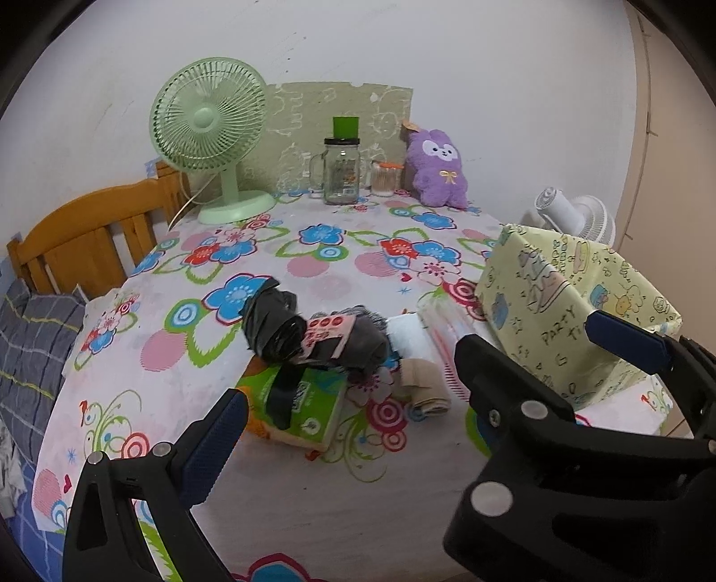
Is the floral-clothed desk @ [313, 263] in excess of 70 cm from the lens?

No.

Along the viewing direction, how far away is the spot at pixel [432, 270]?

33.9 cm.

How far from the camera would you say the spot at pixel [245, 440] is?

16.2 cm.

what depth is the spot at pixel [311, 460] at

15.6 cm.

At what distance from the camera does the spot at pixel [372, 262] appear?

34.8 cm.

quick q: the spot at pixel [473, 267] farther from cam than the spot at pixel [436, 84]?

No.

Based on this photo, what's the distance between the spot at pixel [245, 440] and the spot at pixel [426, 250]?

33.4 cm.

